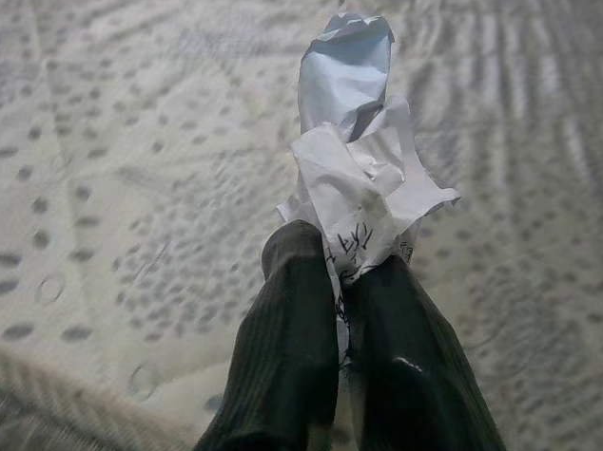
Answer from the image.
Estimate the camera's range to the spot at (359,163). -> 8.8 centimeters.
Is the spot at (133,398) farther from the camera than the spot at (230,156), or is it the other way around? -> The spot at (230,156).
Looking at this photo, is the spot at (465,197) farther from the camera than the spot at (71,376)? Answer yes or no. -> Yes.
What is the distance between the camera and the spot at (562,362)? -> 17.4 centimeters.
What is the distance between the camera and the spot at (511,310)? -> 18.5 centimeters.
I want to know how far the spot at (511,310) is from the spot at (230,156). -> 15.9 centimeters.
